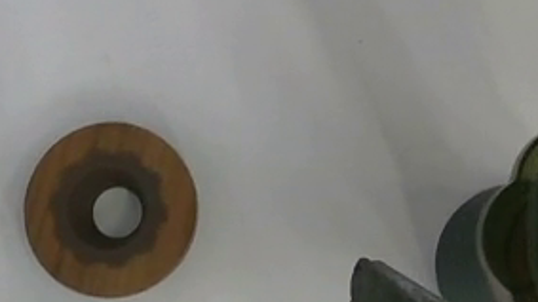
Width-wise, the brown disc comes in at 3.9 inches.
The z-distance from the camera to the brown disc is 16.7 inches.
